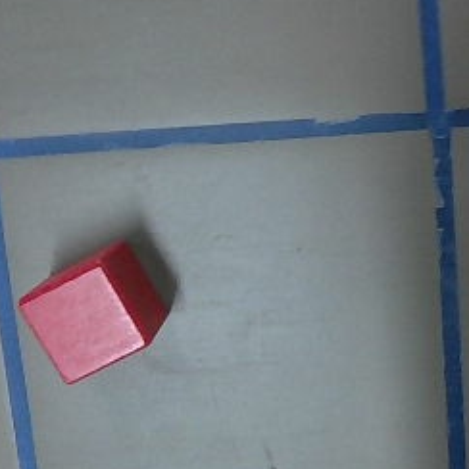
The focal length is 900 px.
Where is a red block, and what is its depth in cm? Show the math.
Location: (100, 310)
Edges: (43, 345), (150, 281)
Size in the image = sqrt((150 - 43)^2 + (345 - 281)^2) = 125 px
Actual size: about 6.3 cm
Distance from the camera = focal length * actual size / size in the image = 900 * 6.3 / 125 = 45.4 cm
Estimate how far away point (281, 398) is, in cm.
49.7
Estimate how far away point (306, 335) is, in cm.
48.7
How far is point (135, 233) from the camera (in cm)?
47.5
